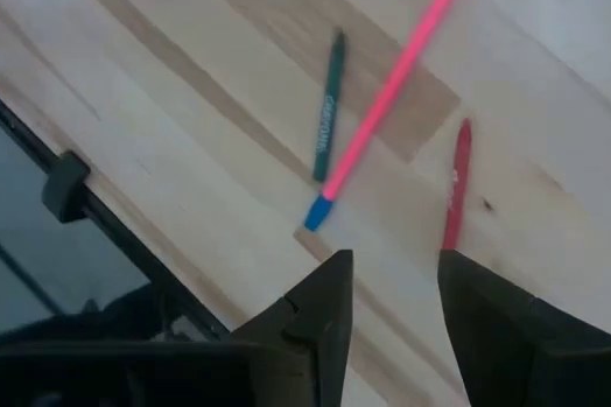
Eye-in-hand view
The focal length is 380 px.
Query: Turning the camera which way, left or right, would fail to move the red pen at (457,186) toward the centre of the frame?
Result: Left.
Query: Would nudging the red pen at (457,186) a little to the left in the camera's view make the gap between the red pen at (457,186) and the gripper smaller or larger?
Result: Smaller.
